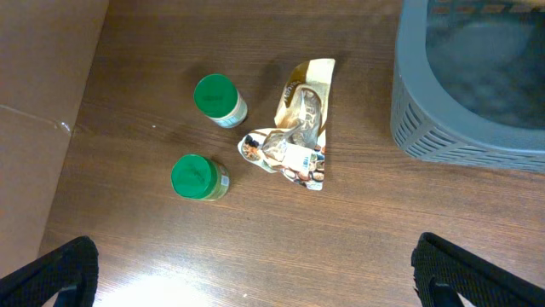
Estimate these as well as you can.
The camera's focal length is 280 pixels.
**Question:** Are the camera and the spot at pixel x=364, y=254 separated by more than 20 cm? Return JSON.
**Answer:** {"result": true}

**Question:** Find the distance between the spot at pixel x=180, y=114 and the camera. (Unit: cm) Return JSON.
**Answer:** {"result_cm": 53.2}

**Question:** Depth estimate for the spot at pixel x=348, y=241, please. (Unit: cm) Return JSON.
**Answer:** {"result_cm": 42.6}

